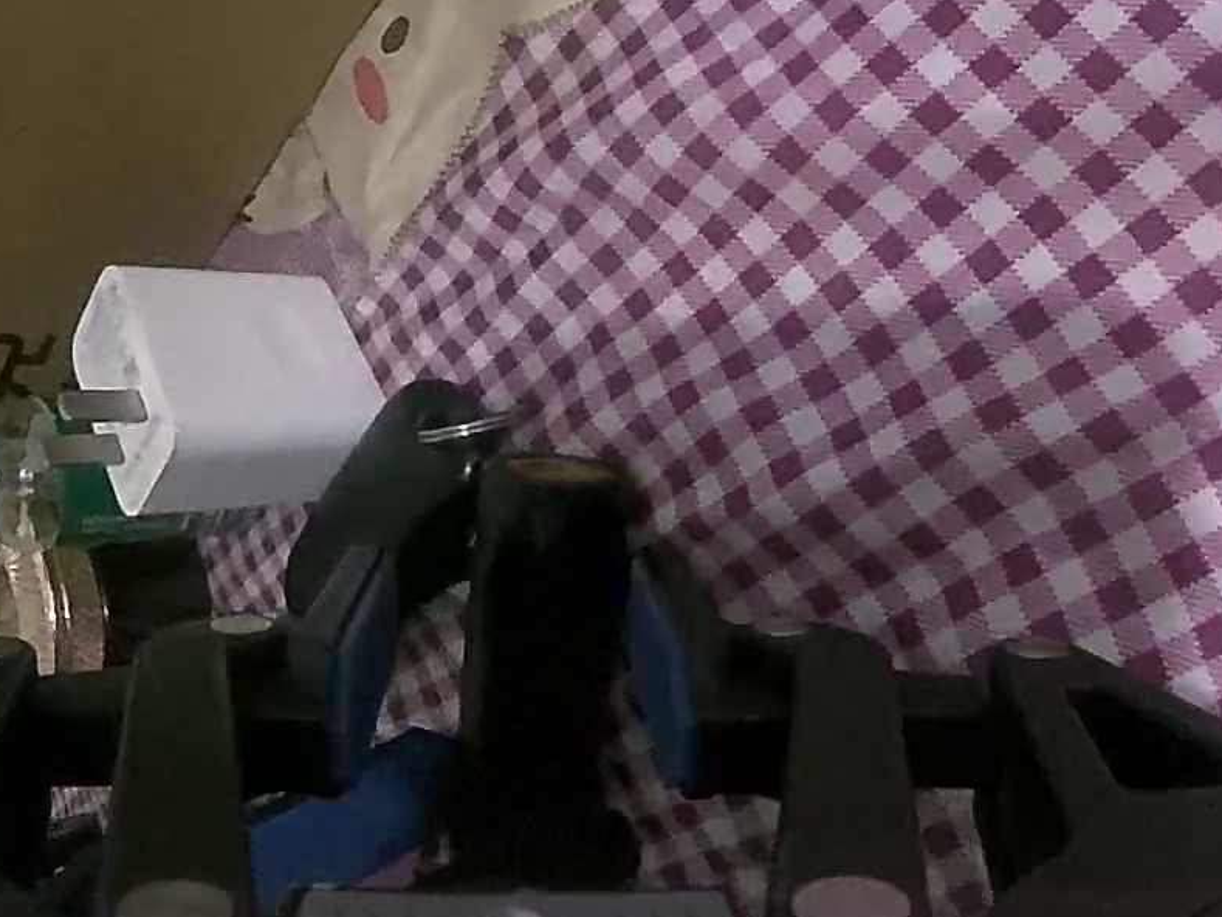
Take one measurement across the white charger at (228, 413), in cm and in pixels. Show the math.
Physical span ≈ 4.4 cm
Edges: (228, 273), (228, 507)
Span in the image = 507 - 273 = 234 px
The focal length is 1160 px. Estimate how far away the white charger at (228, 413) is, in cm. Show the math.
Distance = focal length · physical span / span in the image = 1160 · 4.4 / 234 = 21.8 cm
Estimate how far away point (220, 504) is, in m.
0.203
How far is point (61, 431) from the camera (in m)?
0.215
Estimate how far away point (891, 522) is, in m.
0.136
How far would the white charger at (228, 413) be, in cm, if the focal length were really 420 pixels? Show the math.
Distance = focal length · physical span / span in the image = 420 · 4.4 / 234 = 7.9 cm
